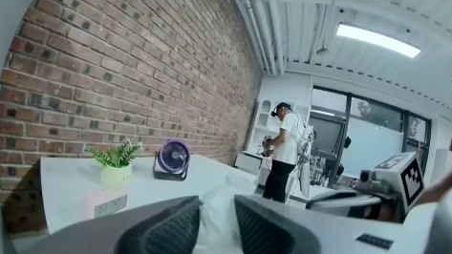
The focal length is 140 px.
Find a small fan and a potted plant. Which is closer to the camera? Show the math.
Small fan: at (170, 166), depth ≈ 63.3 cm
Potted plant: at (115, 160), depth ≈ 45.1 cm
Depths: 45.1 < 63.3
Answer: potted plant
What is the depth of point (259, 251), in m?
0.070
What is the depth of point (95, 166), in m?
0.520
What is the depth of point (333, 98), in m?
2.720
